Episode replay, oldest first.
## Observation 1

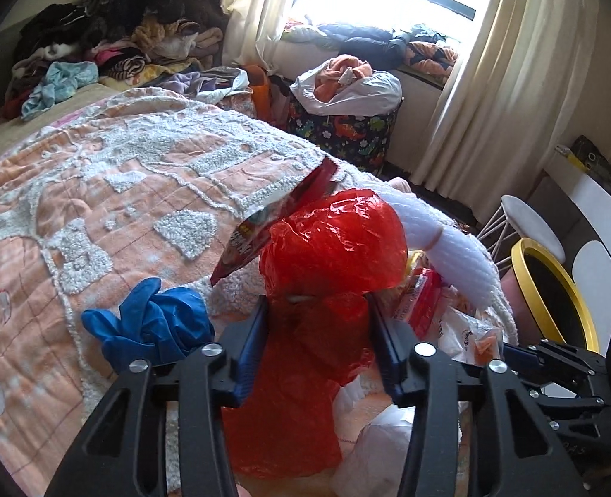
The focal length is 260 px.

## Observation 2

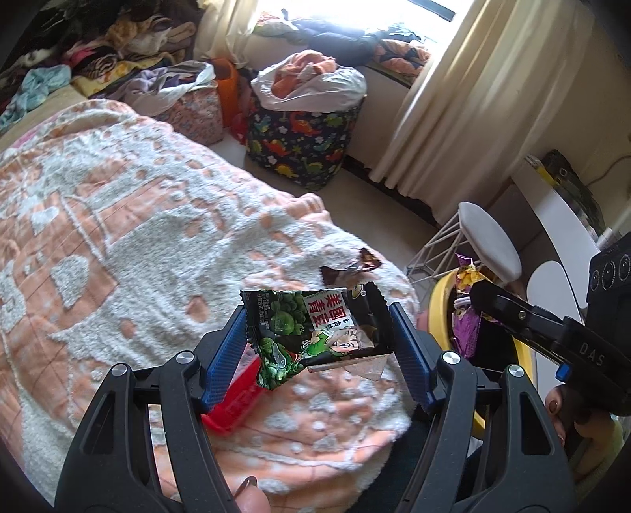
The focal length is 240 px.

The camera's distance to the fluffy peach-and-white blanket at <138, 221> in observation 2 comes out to 20.1 cm.
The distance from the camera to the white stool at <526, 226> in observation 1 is 60.3 cm.
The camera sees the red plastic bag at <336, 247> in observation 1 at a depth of 9.9 cm.
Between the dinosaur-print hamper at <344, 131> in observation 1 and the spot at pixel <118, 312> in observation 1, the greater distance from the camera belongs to the dinosaur-print hamper at <344, 131> in observation 1.
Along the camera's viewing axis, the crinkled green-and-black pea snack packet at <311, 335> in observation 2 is 10.4 cm out.
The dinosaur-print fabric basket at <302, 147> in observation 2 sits 99.8 cm from the camera.
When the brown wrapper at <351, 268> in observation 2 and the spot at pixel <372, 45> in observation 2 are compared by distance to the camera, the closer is the brown wrapper at <351, 268> in observation 2.
